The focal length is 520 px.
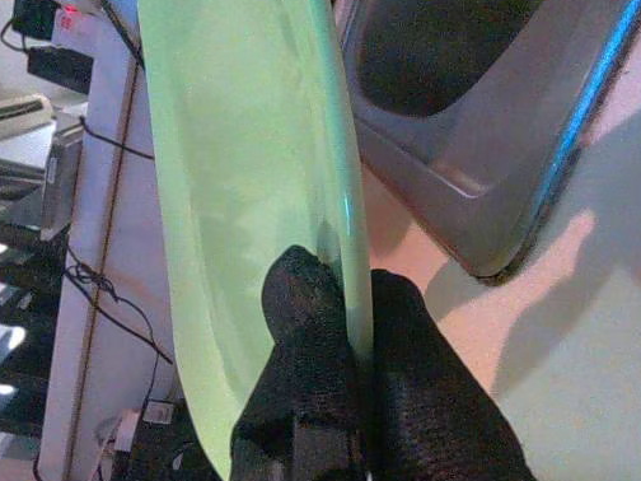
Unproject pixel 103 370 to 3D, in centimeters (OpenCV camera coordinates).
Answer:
(-30.0, 18.0, 69.3)

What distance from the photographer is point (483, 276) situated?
0.160 meters

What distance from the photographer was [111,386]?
0.704 m

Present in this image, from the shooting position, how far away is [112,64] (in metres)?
0.547

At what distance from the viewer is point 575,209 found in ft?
0.436

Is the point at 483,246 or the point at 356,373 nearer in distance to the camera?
the point at 356,373

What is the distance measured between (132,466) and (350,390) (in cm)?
65.6

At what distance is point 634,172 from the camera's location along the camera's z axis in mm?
119

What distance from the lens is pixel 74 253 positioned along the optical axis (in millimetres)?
608

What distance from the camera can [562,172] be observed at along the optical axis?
0.143 m

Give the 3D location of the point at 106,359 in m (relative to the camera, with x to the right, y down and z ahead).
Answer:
(-0.292, 0.163, 0.685)

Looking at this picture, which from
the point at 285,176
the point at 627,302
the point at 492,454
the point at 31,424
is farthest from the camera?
the point at 31,424

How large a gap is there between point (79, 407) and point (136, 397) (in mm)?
87

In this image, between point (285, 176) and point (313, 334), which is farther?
point (285, 176)

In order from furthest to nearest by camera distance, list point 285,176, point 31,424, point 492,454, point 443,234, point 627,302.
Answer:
point 31,424
point 443,234
point 285,176
point 627,302
point 492,454

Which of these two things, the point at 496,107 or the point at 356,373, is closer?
the point at 356,373

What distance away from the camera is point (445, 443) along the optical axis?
2.35 inches

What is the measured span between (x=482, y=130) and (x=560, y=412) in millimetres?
104

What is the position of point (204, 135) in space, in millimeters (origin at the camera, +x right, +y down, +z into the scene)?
(-44, -39, 194)

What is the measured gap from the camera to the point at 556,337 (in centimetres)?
12.8

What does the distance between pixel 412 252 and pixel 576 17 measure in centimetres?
10.2

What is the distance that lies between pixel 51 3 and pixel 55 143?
0.172 metres

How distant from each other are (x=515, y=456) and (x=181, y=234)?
18.5cm
